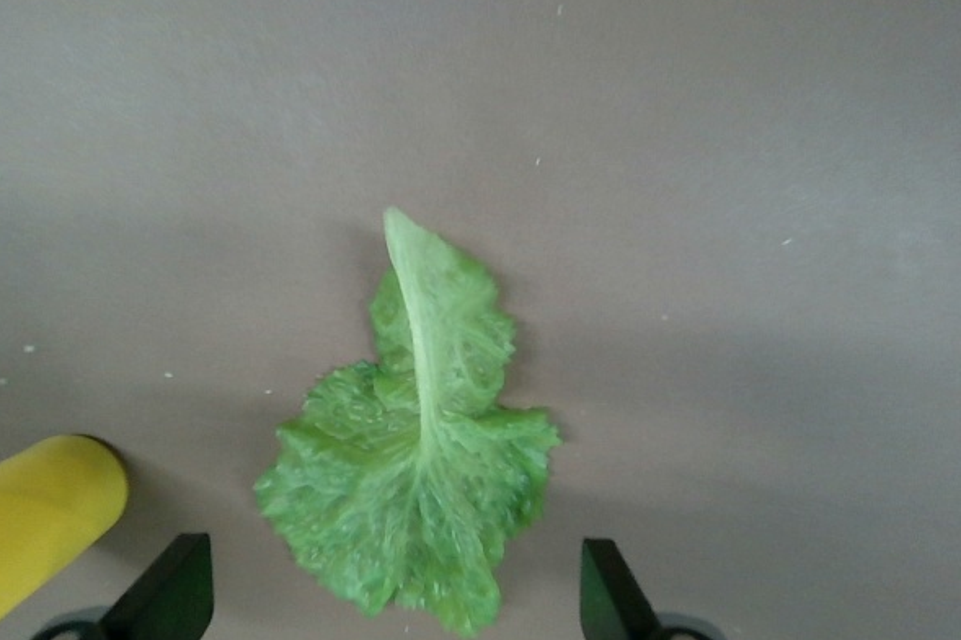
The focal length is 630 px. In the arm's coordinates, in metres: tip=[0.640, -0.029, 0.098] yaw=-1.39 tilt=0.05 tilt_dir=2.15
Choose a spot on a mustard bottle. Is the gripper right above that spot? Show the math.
Mustard bottle: at (7, 537)
Going straight down, the gripper lands at: (422, 447)
Gap right in the picture ≈ -0.136 m
Gap up in the picture ≈ -0.018 m
Picture right, in the arm's axes = (cos(yaw), sin(yaw)) = (cos(-1.39), sin(-1.39)) = (0.180, -0.984)
Picture up, in the arm's axes = (-sin(yaw), cos(yaw)) = (0.984, 0.180)
Move = gap right * picture right + gap up * picture up = -0.136 * (0.180, -0.984) + (-0.018) * (0.984, 0.180) = (-0.042, 0.131) m
Target = tip + move = (0.640, -0.029) + (-0.042, 0.131) = (0.598, 0.102) m
Length of the move = sqrt((-0.042)^2 + 0.131^2) = 0.138 m
Lined up (within 0.02 m)? 0.138 >= 0.02, so no
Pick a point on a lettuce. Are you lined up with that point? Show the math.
Lettuce: at (415, 443)
Going straight down, the gripper lands at: (422, 447)
Gap right in the picture ≈ -0.003 m
Gap up in the picture ≈ 0.001 m
Picture right, in the arm's axes = (cos(yaw), sin(yaw)) = (cos(-1.39), sin(-1.39)) = (0.180, -0.984)
Picture up, in the arm's axes = (-sin(yaw), cos(yaw)) = (0.984, 0.180)
Move = gap right * picture right + gap up * picture up = -0.003 * (0.180, -0.984) + 0.001 * (0.984, 0.180) = (0.000, 0.003) m
Target = tip + move = (0.640, -0.029) + (0.000, 0.003) = (0.640, -0.026) m
Length of the move = sqrt(0.000^2 + 0.003^2) = 0.003 m
Lined up (within 0.02 m)? 0.003 < 0.02, so yes
